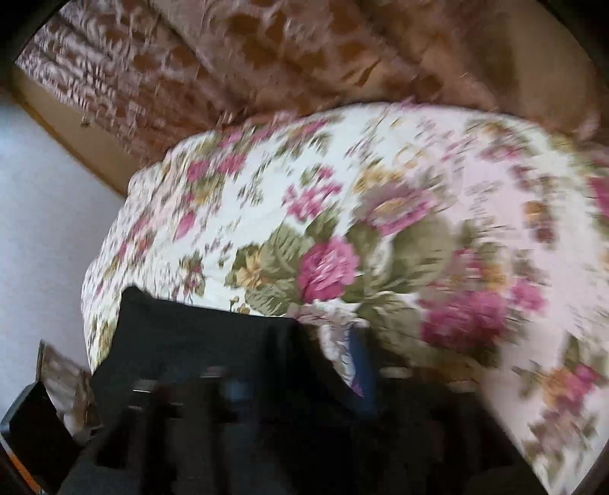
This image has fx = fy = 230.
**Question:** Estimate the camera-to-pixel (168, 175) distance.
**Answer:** ~48.8 centimeters

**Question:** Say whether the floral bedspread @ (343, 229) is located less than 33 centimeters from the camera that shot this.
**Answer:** yes

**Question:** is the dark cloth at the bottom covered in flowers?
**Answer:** no, it's plain black

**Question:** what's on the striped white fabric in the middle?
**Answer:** it's floral, not striped

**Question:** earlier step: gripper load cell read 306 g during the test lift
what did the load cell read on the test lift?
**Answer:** The load cell read 306 g on the test lift.

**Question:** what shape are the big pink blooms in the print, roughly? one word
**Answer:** round

